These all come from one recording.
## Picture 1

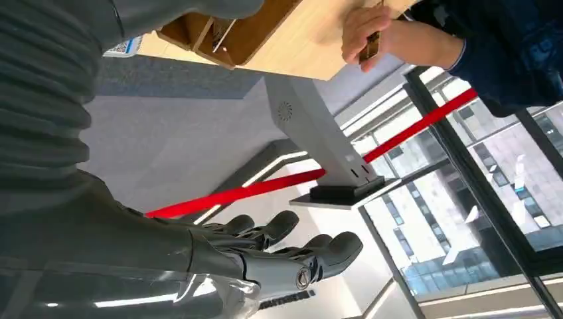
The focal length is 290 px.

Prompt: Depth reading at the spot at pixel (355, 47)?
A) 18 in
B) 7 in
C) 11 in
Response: A

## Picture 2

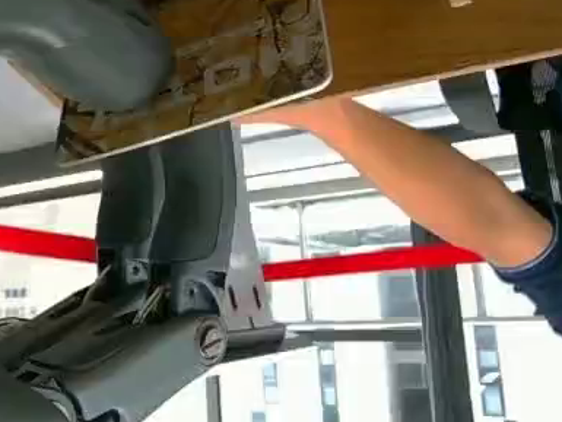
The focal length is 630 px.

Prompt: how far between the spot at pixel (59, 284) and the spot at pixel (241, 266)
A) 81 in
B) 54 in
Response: A

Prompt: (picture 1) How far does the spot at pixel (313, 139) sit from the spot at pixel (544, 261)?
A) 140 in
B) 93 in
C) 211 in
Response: B

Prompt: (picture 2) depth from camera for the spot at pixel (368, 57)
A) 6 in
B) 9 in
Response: A

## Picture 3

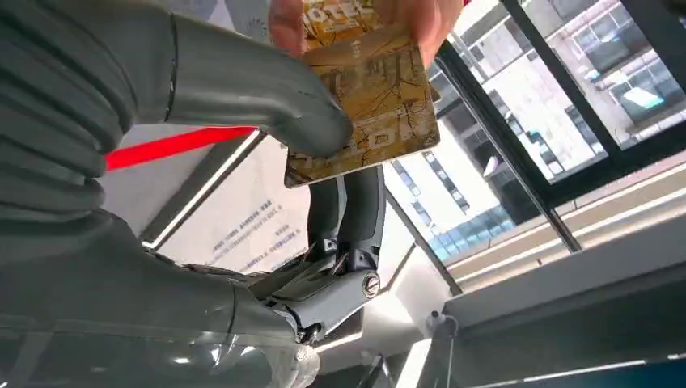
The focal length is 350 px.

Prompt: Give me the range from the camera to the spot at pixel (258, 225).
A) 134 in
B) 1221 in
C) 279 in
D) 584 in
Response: A

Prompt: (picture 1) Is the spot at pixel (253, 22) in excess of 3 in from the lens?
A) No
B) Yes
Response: B

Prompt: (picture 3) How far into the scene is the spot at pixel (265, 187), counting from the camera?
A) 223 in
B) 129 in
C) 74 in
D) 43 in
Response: B

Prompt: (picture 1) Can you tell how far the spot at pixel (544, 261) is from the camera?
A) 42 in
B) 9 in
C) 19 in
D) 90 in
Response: D

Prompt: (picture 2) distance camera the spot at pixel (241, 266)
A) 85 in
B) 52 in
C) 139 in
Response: B

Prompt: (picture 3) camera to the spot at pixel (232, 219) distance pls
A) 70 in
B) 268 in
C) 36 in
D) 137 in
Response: D

